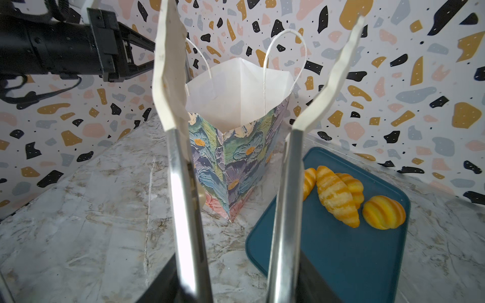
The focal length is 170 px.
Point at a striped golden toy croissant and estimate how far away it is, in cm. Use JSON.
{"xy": [336, 197], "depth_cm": 37.9}
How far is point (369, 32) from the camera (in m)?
0.381
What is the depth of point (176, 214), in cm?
6.5
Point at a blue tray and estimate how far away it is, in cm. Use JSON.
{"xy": [356, 257], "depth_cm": 35.8}
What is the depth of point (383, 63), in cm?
39.8
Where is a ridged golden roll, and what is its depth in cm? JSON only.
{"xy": [383, 211], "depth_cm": 37.6}
